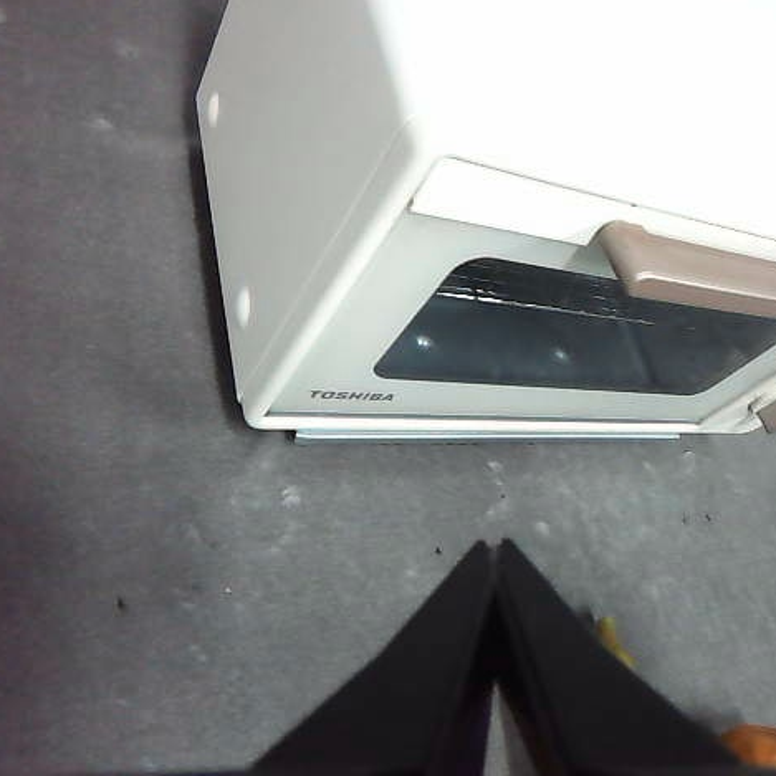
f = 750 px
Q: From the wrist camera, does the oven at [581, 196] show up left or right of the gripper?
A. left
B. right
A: B
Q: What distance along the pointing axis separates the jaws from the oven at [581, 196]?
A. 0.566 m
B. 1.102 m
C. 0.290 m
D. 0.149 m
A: D
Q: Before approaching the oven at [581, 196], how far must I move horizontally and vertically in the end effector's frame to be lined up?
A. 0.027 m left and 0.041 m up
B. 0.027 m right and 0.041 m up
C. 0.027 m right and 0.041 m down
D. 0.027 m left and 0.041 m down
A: B
